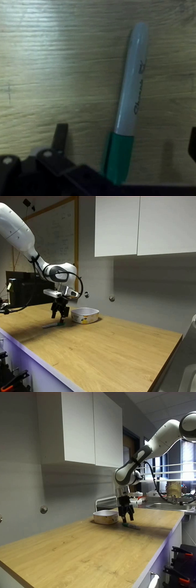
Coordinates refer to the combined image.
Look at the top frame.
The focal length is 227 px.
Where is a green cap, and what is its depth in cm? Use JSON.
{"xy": [122, 154], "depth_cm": 18.3}
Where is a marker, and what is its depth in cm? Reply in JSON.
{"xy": [134, 84], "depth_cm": 17.7}
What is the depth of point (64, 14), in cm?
18.4
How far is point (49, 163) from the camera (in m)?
0.112
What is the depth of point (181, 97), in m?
0.198
